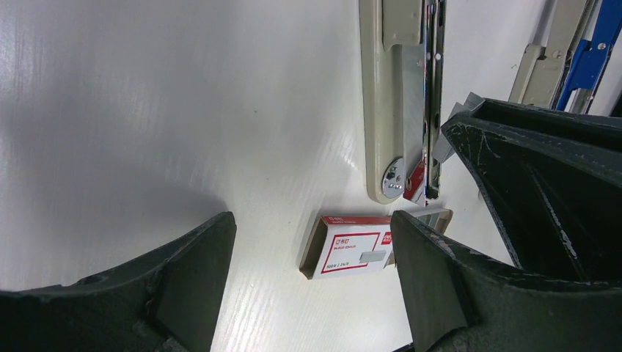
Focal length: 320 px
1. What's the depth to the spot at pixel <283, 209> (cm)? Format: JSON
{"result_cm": 17.0}
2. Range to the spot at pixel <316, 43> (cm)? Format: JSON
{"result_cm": 14.4}
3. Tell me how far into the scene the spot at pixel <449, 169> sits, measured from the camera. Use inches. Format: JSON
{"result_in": 10.4}
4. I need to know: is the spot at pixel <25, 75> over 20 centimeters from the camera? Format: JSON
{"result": false}
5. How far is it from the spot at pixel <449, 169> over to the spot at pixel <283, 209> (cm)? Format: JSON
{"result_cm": 16.3}
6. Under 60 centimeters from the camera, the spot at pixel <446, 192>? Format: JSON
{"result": true}
